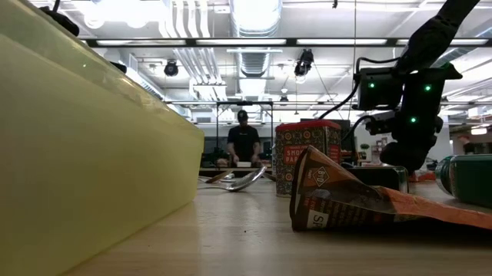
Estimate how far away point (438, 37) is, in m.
0.398
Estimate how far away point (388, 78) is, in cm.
42.8
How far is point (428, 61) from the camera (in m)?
0.418
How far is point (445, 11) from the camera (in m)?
0.416
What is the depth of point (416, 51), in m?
0.403
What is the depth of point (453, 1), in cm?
41.4
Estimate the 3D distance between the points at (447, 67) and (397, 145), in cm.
14.4
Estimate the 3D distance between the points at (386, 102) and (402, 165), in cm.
11.2
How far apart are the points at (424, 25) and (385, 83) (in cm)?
11.1
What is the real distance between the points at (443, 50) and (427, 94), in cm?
7.2
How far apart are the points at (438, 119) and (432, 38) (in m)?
0.179
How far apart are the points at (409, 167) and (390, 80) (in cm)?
14.8
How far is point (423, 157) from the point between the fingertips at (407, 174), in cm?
11.4
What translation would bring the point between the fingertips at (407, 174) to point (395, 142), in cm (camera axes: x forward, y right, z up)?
-7.0, -6.6, 6.6
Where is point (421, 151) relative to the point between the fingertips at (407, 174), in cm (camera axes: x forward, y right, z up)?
-9.7, -3.8, 5.3
